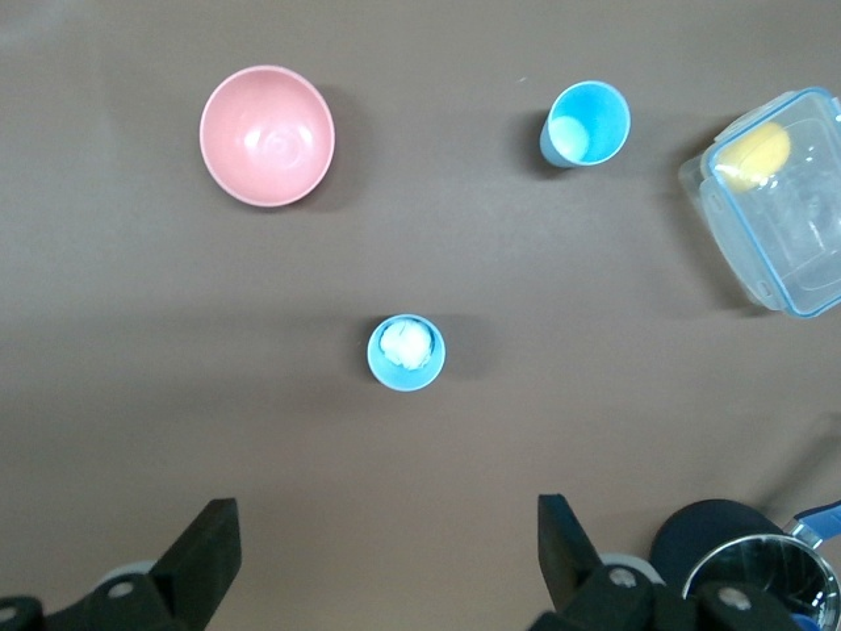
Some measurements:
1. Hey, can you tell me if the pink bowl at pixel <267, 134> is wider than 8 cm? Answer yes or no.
yes
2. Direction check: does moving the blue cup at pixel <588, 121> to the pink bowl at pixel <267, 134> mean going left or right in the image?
left
